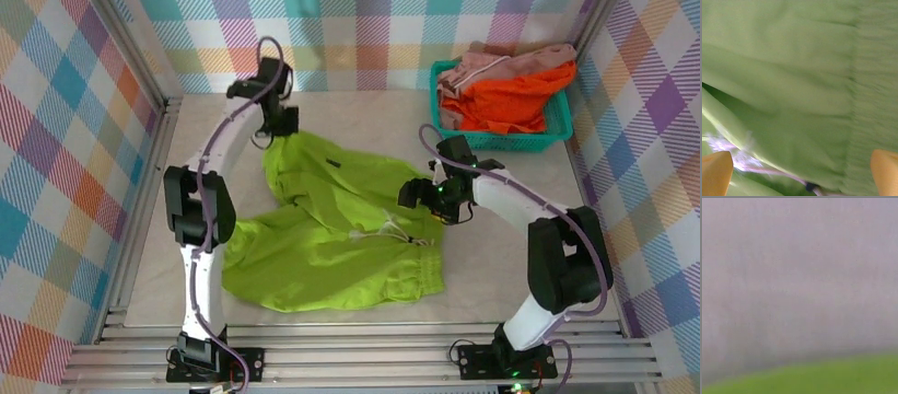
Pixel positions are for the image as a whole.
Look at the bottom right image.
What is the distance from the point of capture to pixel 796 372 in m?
0.205

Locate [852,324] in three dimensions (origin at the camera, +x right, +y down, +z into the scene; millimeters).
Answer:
(32, 18, 230)

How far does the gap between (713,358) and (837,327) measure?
8.0 centimetres

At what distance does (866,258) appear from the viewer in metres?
0.235

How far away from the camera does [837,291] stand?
23.0 cm

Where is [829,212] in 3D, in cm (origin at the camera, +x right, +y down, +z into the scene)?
(1.8, -5.2, 23.4)

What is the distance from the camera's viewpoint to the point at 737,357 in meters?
0.217

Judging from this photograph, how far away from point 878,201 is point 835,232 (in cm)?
3.4

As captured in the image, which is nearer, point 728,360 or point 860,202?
point 728,360

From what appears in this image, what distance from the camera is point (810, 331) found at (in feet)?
0.739

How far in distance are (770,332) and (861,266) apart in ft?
0.231

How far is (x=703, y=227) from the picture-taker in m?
0.221

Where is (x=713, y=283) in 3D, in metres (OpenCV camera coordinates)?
(-0.054, -0.008, 0.219)

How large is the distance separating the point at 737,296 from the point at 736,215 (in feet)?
0.166

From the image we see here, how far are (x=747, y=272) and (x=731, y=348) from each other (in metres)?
0.048

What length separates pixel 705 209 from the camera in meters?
0.222

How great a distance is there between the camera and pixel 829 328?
0.227m

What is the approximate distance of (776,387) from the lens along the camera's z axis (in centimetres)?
19.6
